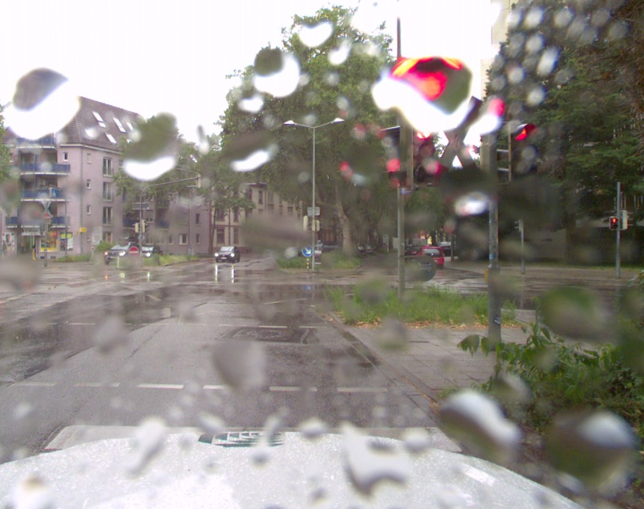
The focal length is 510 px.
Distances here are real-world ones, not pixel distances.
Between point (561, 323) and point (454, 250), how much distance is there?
45.0 m

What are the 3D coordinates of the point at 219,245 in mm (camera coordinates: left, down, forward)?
(15674, -1314, 73448)

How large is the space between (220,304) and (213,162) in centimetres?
5367

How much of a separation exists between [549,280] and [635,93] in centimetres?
386

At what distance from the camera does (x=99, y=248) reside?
4585 centimetres

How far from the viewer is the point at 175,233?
6433 centimetres

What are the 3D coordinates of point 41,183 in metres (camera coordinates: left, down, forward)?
(29.98, -7.42, 49.18)

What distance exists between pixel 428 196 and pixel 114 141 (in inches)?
2158

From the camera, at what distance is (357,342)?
7.86 m

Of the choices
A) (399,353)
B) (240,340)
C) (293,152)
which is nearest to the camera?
(399,353)

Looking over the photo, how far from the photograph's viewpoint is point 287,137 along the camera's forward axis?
1347 inches

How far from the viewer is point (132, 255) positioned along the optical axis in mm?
28537

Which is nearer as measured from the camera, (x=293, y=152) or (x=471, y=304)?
(x=471, y=304)

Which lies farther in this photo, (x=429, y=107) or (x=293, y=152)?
(x=293, y=152)

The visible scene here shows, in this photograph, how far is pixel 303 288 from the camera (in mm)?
27923

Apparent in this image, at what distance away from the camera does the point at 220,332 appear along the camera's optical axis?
27.3ft

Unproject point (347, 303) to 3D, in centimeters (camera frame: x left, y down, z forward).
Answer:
(-43, 104, 1118)

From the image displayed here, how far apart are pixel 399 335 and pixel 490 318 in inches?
95.8

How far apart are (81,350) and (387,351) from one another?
14.0ft

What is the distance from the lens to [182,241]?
6566cm

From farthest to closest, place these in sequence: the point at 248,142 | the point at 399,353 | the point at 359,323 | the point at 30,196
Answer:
the point at 30,196, the point at 248,142, the point at 359,323, the point at 399,353

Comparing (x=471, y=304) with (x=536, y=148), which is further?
(x=471, y=304)

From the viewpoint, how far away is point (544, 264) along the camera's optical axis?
287 inches
